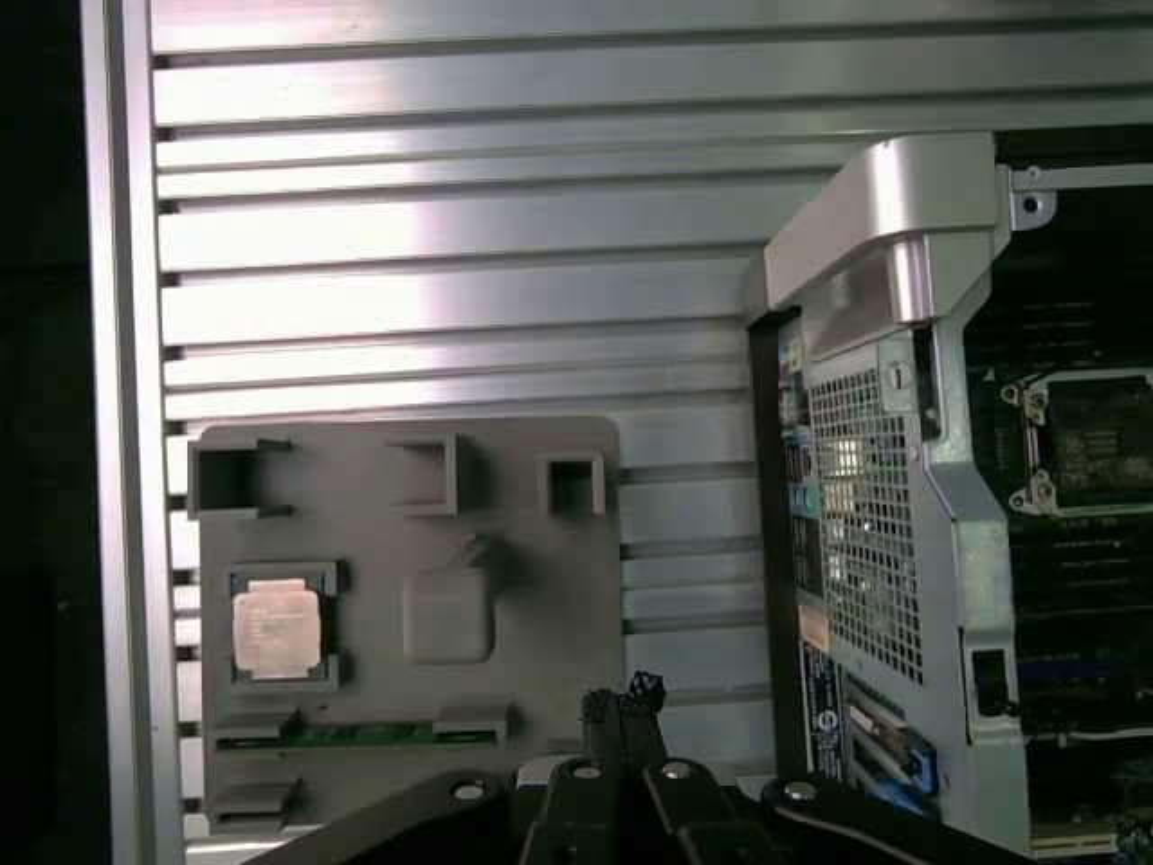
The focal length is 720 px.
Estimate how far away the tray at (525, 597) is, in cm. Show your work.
Actual span ~ 22.0 cm
Edges: (201, 627), (622, 612)
Apparent span = sqrt((622 - 201)**2 + (627 - 612)**2) = 421 px
Distance from the camera = focal length * actual span / apparent span = 720 * 22.0 / 421 = 37.6 cm
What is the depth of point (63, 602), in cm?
119.2
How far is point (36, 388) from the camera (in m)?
1.205
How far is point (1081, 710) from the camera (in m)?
0.310
